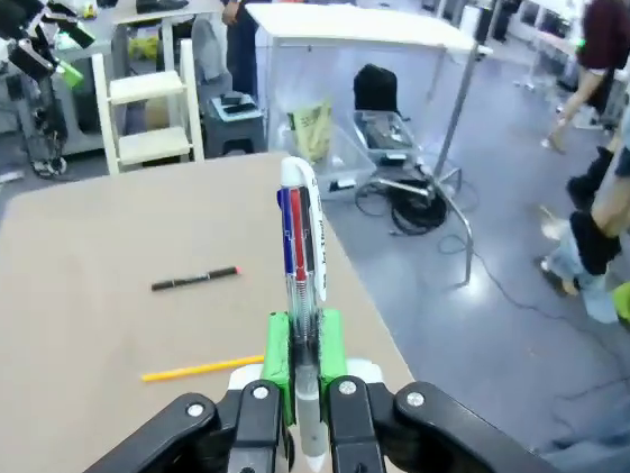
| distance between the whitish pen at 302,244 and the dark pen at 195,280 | 47.3 centimeters |
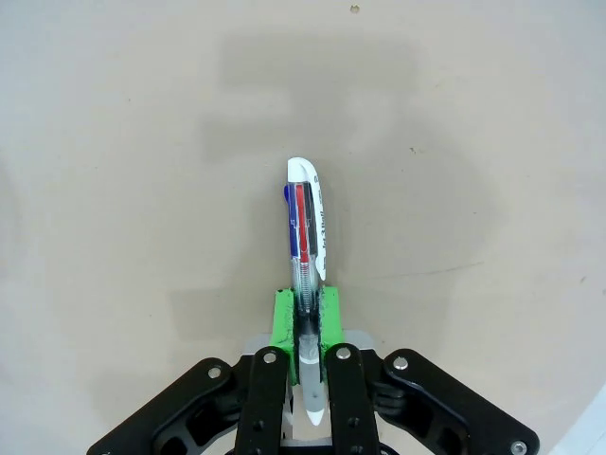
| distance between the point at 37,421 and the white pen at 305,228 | 27.2 centimeters |
